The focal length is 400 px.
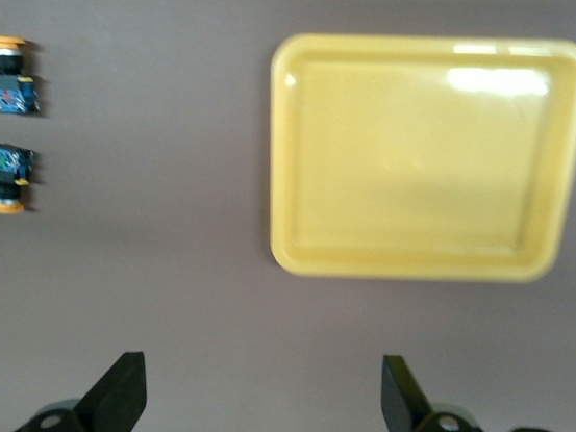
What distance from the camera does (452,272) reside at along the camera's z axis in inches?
18.93

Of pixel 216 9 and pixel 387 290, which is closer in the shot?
pixel 216 9

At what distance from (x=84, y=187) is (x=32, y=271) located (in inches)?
5.43

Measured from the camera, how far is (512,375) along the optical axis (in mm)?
538

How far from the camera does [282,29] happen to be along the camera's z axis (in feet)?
1.433

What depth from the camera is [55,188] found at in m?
0.491

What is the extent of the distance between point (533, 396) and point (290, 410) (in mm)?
338

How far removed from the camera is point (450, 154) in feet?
1.531

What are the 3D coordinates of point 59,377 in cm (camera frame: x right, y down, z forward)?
(-31.8, 22.5, 56.2)

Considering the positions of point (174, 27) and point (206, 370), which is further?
point (206, 370)

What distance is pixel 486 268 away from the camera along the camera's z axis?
47.7 centimetres

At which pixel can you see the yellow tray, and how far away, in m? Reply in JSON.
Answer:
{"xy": [427, 154], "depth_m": 0.468}

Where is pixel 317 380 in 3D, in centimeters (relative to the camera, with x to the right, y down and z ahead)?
(4.0, 22.6, 55.0)

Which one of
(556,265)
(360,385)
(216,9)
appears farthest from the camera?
(360,385)

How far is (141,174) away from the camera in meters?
0.483

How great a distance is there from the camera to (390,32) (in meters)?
0.434

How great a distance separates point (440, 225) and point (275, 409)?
340 millimetres

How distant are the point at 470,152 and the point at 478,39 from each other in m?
0.123
